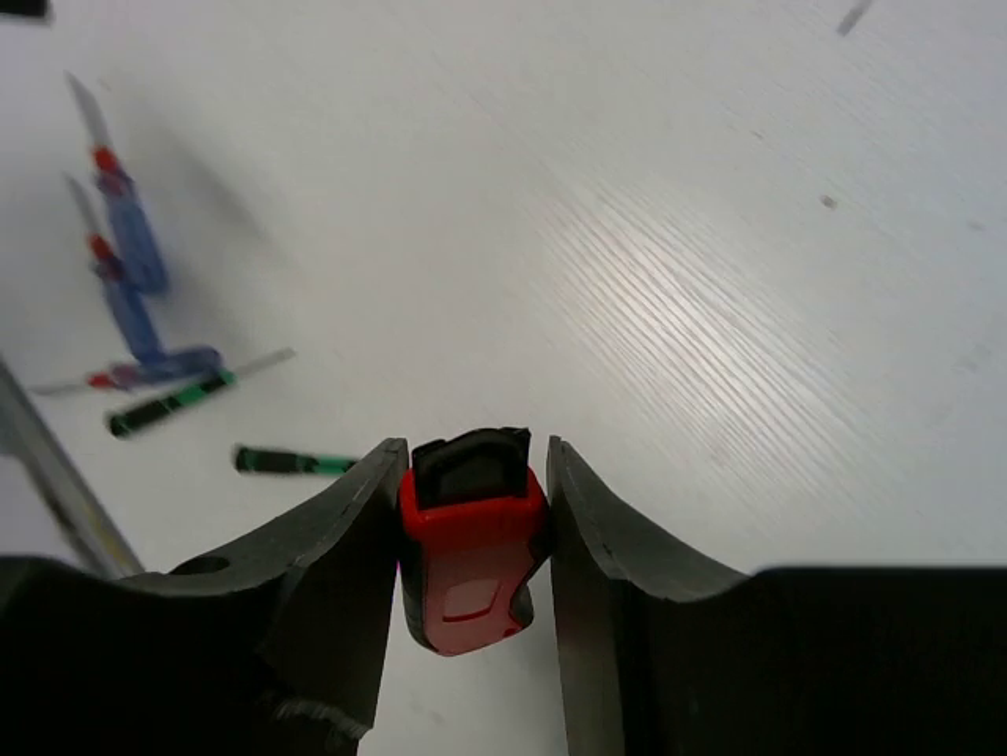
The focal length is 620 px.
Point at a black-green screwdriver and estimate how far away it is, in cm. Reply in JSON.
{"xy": [134, 418], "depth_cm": 42.7}
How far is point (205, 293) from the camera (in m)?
0.44
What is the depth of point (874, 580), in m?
0.03
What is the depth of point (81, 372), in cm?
45.9
